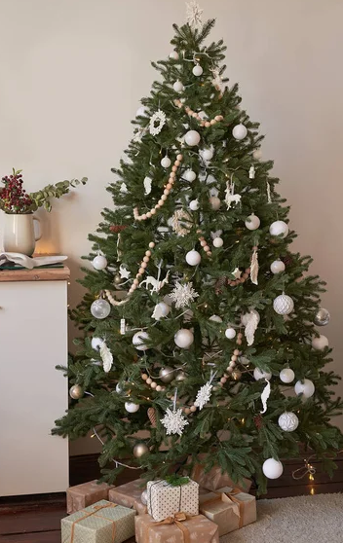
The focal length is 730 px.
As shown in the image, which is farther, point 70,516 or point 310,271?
point 310,271

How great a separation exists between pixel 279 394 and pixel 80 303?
999 mm

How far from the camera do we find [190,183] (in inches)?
108

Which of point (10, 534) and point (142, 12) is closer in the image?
point (10, 534)

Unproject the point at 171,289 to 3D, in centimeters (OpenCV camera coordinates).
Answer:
(0, 7, 277)

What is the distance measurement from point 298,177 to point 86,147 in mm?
1016

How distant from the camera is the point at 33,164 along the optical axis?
10.5 ft

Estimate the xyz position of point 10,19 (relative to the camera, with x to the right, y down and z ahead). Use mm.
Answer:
(-687, -1072, 3114)

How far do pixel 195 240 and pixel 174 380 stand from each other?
540 millimetres

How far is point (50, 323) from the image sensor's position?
9.30 ft

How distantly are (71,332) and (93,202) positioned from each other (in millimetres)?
588

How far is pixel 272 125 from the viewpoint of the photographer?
11.2 ft

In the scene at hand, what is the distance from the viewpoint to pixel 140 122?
2.77 metres

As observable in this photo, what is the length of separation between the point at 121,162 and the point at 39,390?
94cm

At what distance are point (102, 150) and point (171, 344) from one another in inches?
38.3

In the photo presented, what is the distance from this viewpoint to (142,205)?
2.80 m

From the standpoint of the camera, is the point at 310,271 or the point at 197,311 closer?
the point at 197,311

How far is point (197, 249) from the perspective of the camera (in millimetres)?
2735

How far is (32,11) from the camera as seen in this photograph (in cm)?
313

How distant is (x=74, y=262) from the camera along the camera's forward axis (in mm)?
3279

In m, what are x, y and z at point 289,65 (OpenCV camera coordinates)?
(0.55, -0.96, 3.40)
